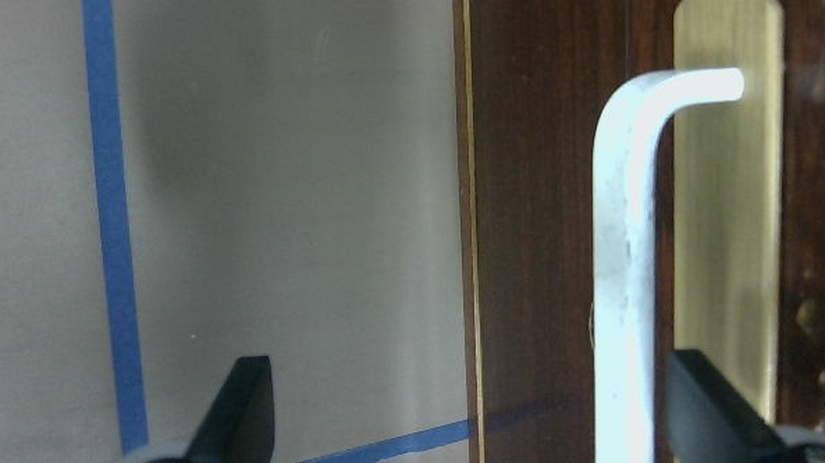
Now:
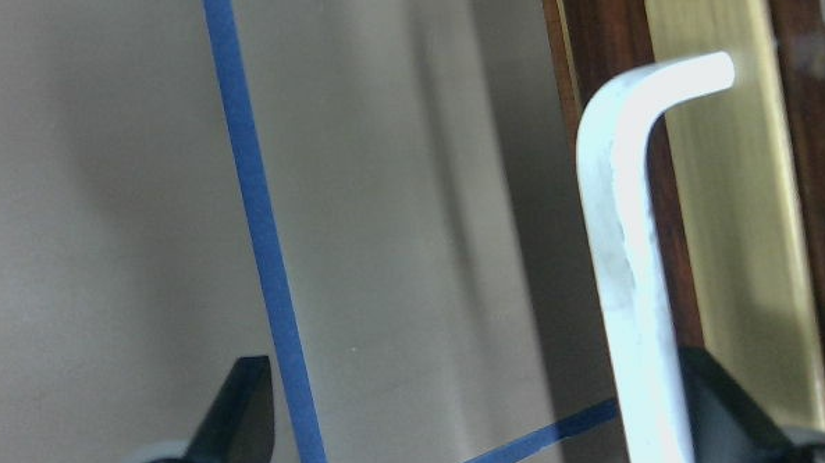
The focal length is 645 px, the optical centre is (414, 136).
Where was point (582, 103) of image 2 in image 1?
[469, 124]
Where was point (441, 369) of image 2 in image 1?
[286, 369]
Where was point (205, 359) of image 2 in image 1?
[33, 324]
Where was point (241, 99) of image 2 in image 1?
[107, 70]
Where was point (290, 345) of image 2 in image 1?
[125, 323]
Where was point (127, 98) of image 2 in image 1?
out of view
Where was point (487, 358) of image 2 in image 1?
[337, 365]
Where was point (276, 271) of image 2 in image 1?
[121, 247]
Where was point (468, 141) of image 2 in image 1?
[347, 145]
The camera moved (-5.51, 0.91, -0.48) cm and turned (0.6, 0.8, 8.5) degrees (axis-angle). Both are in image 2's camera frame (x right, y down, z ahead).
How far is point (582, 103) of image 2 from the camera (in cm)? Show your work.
Same point in image 1: (469, 124)
Lens distortion: small
Without the rotation = (469, 124) rotated by (-0.6, -0.8, -8.5) degrees = (458, 123)
Parallax in x = 458 − 582 = -124 px
Pixels from centre = 458 − 414 = 44 px
Depth = (focal length × move right − pixels from centre × move ahead) / parallax = (645 × (-5.51) − 44 × (-0.48)) / (-124) = (-3553.95 − (-21.12)) / (-124) = -3532.83 / (-124) = 28.5 cm
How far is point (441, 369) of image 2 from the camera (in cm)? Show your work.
Same point in image 1: (286, 369)
Lens distortion: small
Without the rotation = (286, 369) rotated by (-0.6, -0.8, -8.5) degrees = (313, 394)
Parallax in x = 313 − 441 = -128 px
Pixels from centre = 313 − 414 = -101 px
Depth = (focal length × move right − pixels from centre × move ahead) / parallax = (645 × (-5.51) − (-101) × (-0.48)) / (-128) = (-3553.95 − 48.48) / (-128) = -3602.43 / (-128) = 28.1 cm
